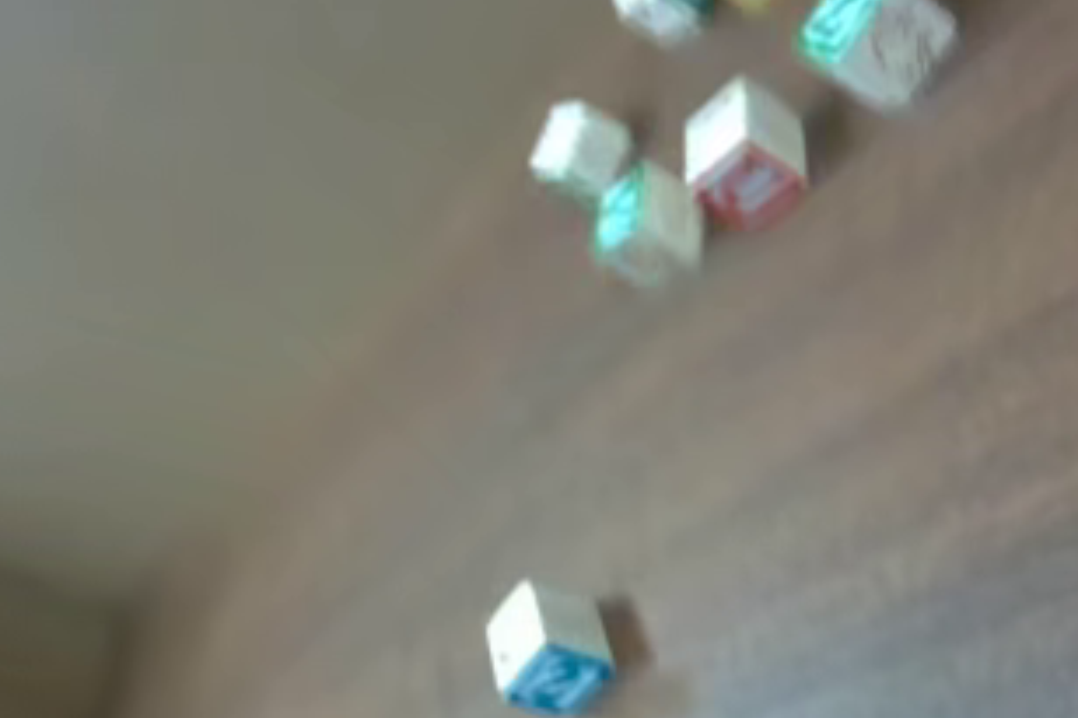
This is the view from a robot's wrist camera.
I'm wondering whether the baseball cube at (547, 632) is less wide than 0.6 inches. no
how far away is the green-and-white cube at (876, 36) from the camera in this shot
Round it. 13 inches
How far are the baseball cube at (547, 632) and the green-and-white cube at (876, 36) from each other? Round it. 8 inches
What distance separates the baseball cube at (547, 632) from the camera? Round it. 15 inches
